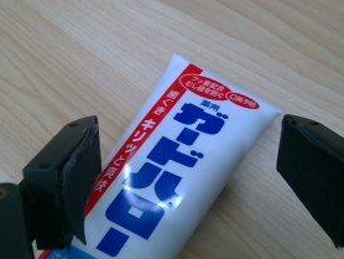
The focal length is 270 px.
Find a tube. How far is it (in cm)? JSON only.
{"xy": [177, 169], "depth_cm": 10.4}
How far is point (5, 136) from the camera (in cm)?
13.6
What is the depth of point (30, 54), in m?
0.155
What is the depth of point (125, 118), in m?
0.141
